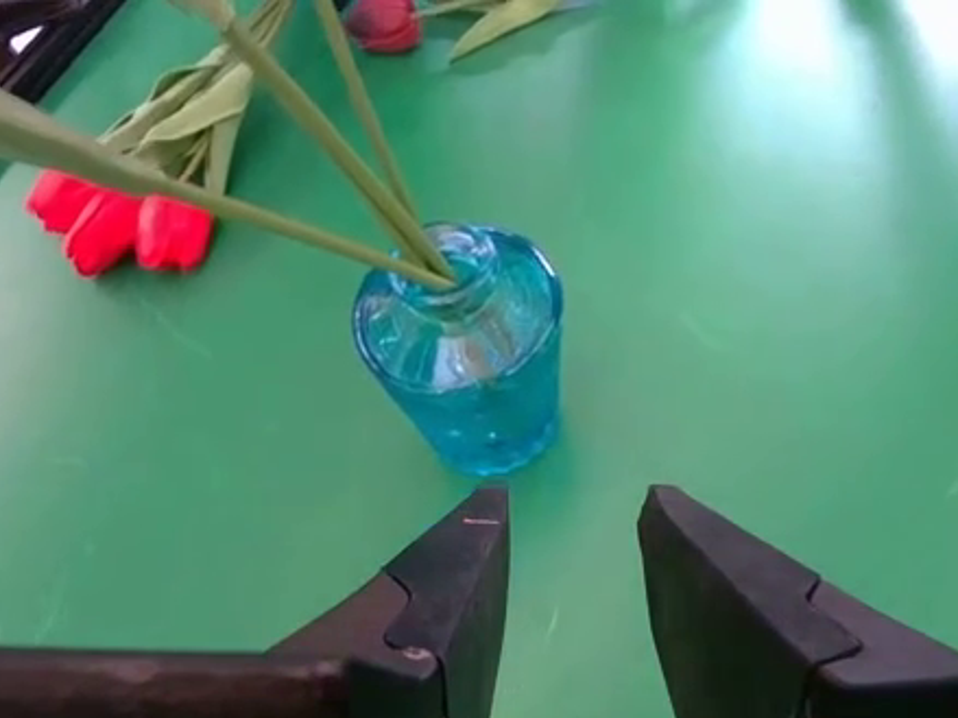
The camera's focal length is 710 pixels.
Query: If two balls were rolled at equal speed straight from the camera, one to the blue vase at (457, 345) and one to the red tulip at (175, 225), which object would be hit first, the blue vase at (457, 345) or the red tulip at (175, 225)?
Result: The blue vase.
Query: To approach the blue vase at (457, 345) from the side facing the red tulip at (175, 225), do I come in from the right or left, in the camera view?
Result: Left.
Query: If this photo were mirrored left-to-right, would the blue vase at (457, 345) appear on the right or left of the red tulip at (175, 225)?
Result: Left.
Query: To make the red tulip at (175, 225) as far from the camera as the blue vase at (457, 345), which way would the red tulip at (175, 225) need to move, away from the camera or toward the camera?
Result: Toward the camera.
